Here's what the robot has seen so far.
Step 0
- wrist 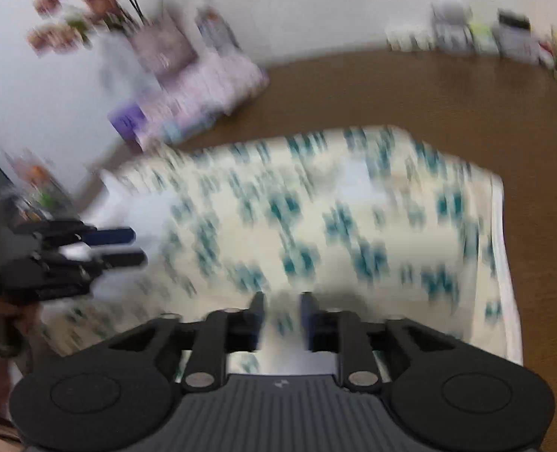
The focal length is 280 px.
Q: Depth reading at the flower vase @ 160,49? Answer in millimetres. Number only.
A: 534
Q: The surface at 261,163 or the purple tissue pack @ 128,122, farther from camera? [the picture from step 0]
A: purple tissue pack @ 128,122
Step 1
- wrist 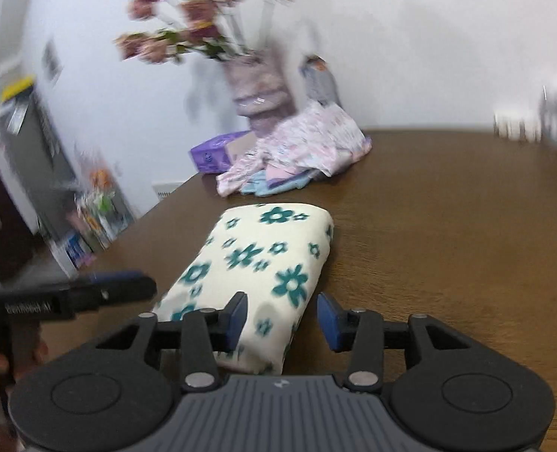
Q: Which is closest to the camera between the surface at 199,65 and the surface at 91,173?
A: surface at 199,65
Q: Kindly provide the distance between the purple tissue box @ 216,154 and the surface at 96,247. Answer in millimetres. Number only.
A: 2220
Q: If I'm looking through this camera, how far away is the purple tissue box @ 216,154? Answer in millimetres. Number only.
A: 577
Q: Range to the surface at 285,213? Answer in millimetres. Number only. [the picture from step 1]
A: 277
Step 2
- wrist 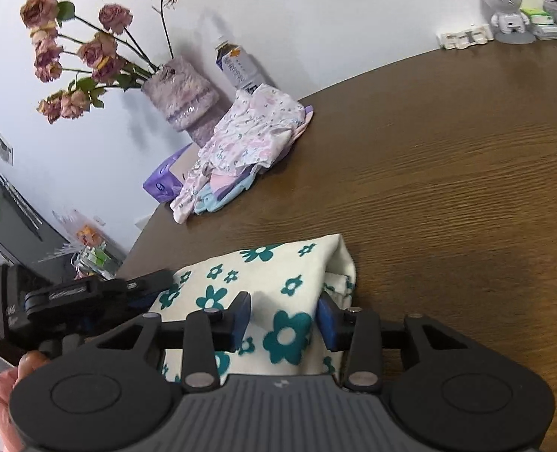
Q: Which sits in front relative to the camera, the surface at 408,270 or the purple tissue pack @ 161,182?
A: surface at 408,270
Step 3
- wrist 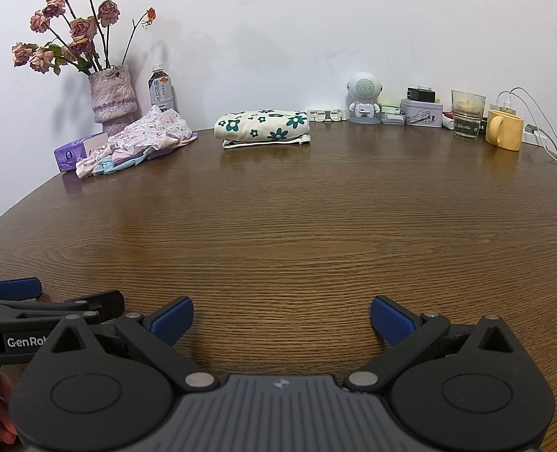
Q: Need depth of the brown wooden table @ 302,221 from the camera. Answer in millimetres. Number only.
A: 258
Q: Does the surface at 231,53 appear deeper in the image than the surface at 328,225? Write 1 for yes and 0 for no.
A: 1
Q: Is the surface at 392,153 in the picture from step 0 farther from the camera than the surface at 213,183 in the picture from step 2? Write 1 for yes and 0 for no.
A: 0
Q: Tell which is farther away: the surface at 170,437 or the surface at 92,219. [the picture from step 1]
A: surface at 92,219
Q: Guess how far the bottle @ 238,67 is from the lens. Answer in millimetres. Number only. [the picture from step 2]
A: 490
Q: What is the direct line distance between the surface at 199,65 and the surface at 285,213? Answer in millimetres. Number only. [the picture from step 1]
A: 749
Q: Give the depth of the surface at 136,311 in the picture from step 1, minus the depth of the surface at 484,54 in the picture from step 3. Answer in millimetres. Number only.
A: -220
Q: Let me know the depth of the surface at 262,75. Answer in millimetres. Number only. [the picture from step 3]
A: 670
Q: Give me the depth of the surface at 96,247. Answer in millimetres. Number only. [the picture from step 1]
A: 2165
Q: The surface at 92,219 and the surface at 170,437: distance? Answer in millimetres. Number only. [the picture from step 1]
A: 2150
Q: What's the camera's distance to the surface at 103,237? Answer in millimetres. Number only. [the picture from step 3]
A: 267
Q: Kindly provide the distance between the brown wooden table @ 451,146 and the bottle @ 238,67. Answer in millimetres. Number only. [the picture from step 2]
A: 432
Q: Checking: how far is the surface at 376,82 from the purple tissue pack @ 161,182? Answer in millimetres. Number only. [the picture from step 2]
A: 456
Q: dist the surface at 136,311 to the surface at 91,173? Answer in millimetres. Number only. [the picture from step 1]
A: 1831
